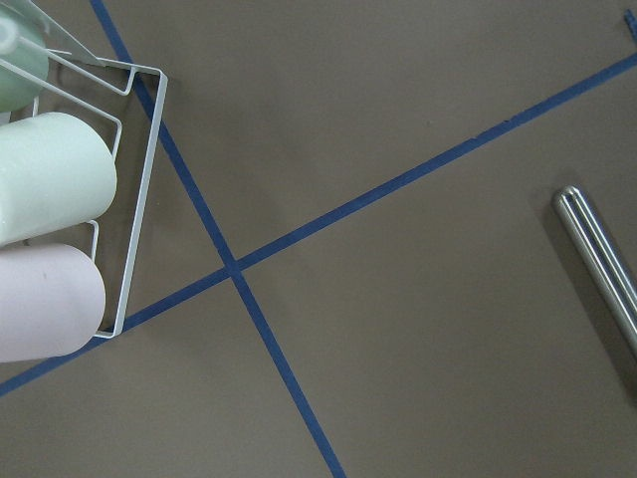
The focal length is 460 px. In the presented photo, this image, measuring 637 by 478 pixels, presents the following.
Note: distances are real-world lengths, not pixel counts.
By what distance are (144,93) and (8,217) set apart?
0.189 meters

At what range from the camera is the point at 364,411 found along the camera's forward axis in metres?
0.390

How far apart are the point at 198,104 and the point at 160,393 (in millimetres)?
248

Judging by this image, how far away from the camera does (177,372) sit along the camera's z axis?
39.1 cm

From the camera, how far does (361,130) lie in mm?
393

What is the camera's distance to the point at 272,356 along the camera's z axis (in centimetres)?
39.1

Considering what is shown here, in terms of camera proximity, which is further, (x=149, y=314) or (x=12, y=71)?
(x=149, y=314)

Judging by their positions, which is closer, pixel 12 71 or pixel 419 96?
pixel 12 71

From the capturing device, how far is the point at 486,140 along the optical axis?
39.3cm

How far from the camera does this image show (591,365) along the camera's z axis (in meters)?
0.389

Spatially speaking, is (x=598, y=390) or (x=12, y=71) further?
(x=598, y=390)

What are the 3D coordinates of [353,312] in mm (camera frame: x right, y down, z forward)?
(29, 60, 391)

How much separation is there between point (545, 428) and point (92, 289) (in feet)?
1.219

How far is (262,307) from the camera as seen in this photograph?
392mm

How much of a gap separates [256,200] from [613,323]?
31.9cm

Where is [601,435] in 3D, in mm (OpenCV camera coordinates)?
(239, 164, 388)

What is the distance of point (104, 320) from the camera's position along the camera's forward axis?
0.390 meters

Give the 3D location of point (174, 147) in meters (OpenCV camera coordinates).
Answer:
(-0.123, -0.080, 0.394)

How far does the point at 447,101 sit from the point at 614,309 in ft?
0.729

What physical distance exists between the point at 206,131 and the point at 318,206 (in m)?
0.115

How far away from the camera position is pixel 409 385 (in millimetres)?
390
